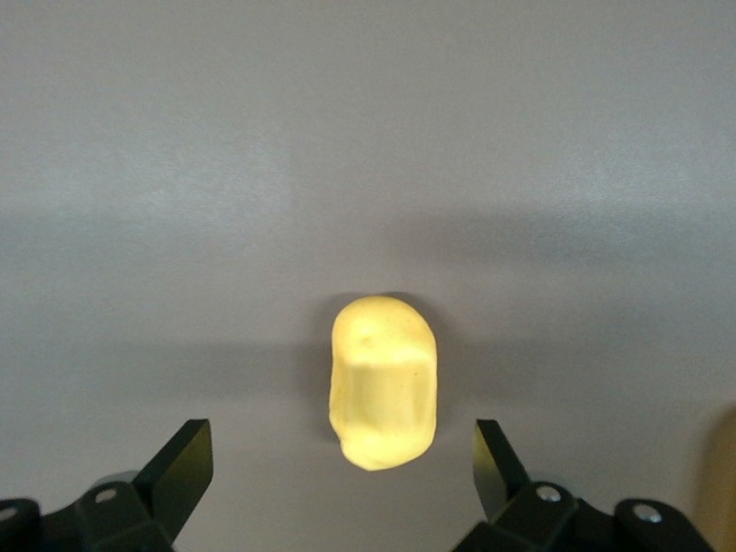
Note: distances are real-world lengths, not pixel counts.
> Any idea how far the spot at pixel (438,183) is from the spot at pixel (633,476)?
21.8 centimetres
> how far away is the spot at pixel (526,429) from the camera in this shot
27.2 centimetres
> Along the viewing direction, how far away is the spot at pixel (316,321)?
26.7 centimetres
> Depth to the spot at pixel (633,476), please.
27.5 centimetres
